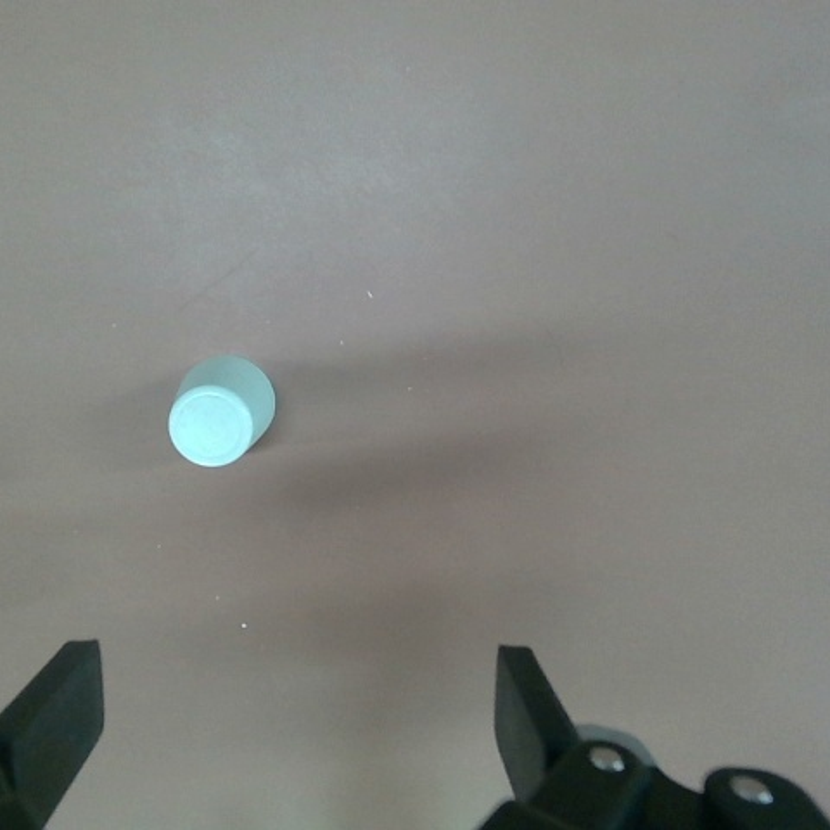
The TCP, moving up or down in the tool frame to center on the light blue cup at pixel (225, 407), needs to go 34 mm up.
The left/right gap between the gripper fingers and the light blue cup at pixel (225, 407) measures 69 mm to the left.
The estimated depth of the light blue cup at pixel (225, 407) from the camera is 443 mm.
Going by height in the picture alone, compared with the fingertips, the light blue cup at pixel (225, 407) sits higher.
